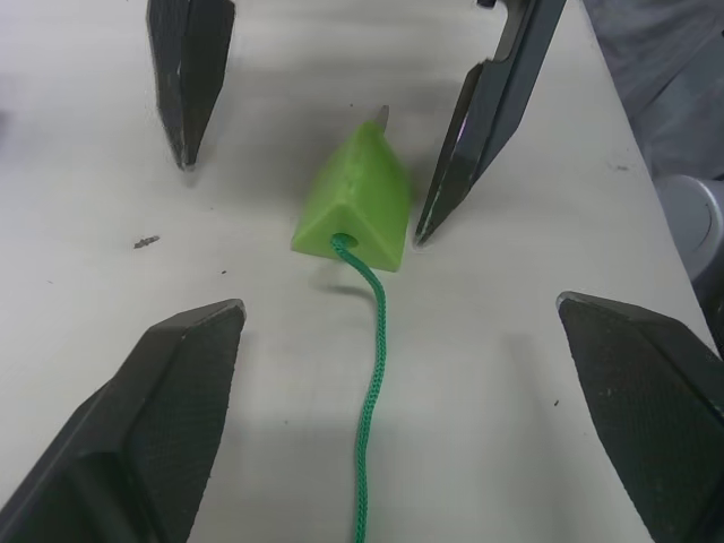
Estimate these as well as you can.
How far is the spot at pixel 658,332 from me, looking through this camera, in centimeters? Approximately 7.3cm.
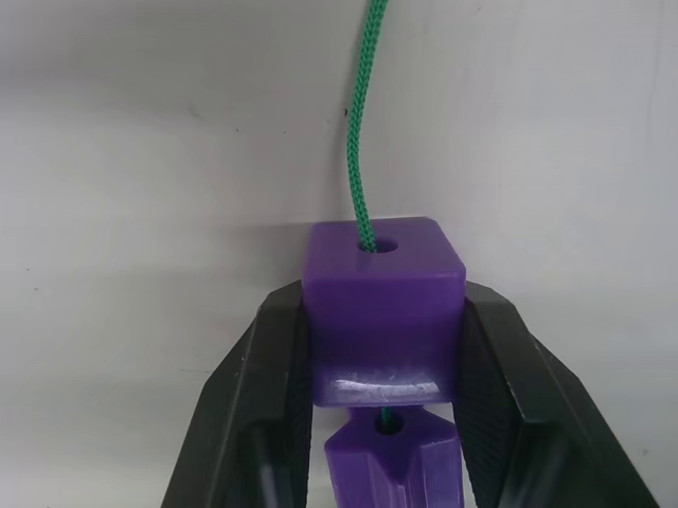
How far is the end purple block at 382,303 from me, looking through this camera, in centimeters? Approximately 7.7cm.
